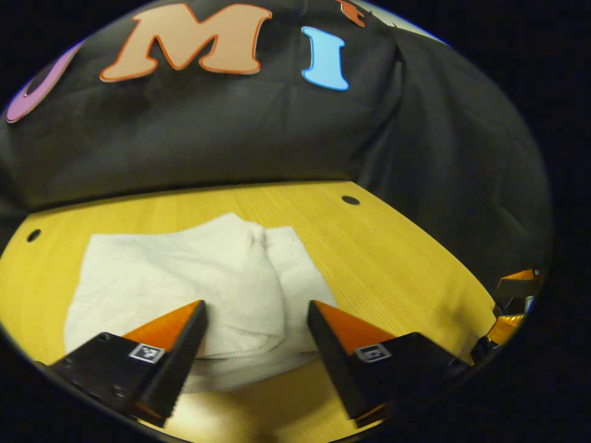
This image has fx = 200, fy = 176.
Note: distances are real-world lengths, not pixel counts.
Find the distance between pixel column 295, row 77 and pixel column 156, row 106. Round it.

0.31 m

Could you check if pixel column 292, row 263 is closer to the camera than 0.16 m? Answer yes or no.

No

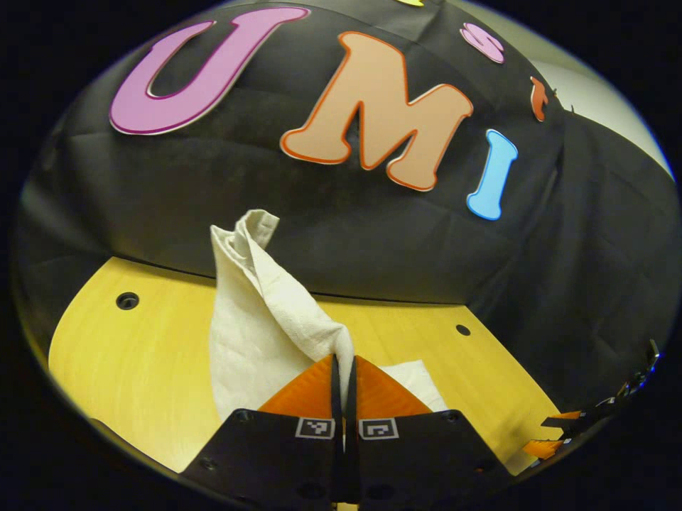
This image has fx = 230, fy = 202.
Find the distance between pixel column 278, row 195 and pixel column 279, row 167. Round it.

0.05 m

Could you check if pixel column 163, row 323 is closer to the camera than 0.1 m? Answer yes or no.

No

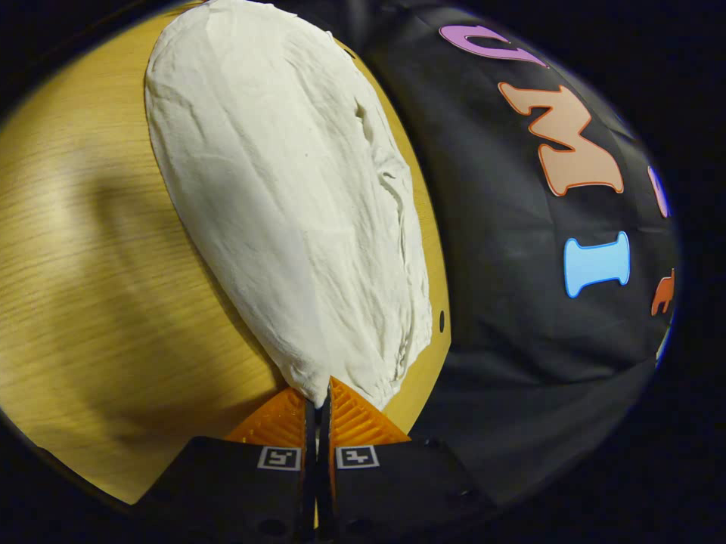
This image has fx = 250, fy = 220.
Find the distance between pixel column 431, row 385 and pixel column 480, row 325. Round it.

0.28 m

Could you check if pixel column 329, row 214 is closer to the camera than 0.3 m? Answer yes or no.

Yes

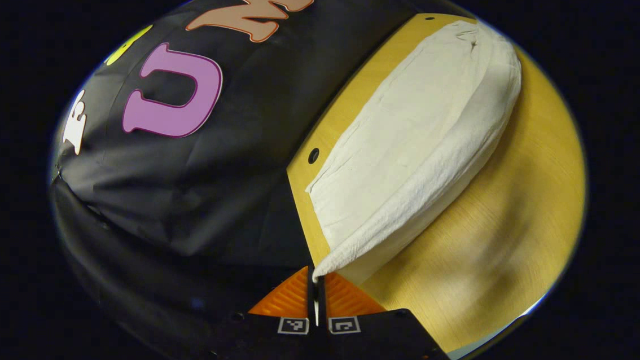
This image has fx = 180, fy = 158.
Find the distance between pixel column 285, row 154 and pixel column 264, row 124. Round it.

0.15 m

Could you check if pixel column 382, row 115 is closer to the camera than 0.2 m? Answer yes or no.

No

